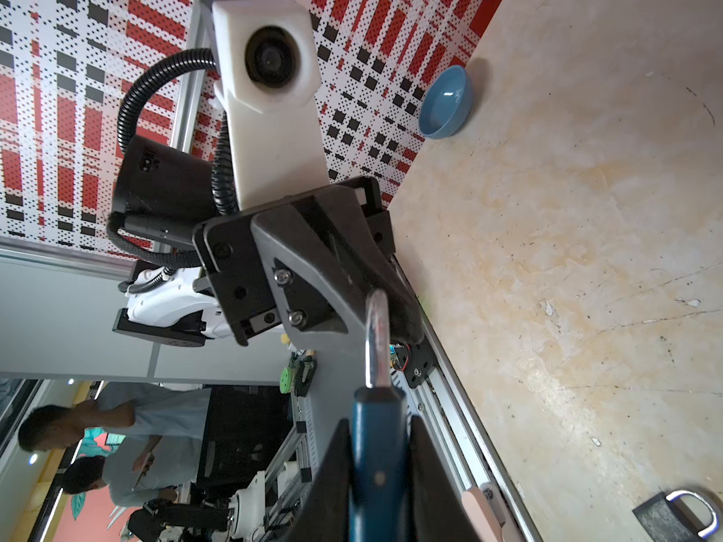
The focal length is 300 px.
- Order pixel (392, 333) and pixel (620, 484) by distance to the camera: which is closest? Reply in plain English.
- That's pixel (392, 333).
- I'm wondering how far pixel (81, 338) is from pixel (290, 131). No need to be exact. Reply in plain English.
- Roughly 0.94 m.
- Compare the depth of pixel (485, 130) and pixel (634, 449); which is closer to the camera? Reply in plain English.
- The closer one is pixel (634, 449).
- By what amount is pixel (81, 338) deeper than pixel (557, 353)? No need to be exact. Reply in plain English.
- That's about 0.46 m.
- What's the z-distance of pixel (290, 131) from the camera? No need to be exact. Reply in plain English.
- It's roughly 0.14 m from the lens.
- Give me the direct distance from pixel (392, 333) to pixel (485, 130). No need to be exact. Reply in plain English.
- Straight line: 0.48 m.
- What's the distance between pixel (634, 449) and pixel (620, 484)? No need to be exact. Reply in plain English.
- roughly 0.03 m
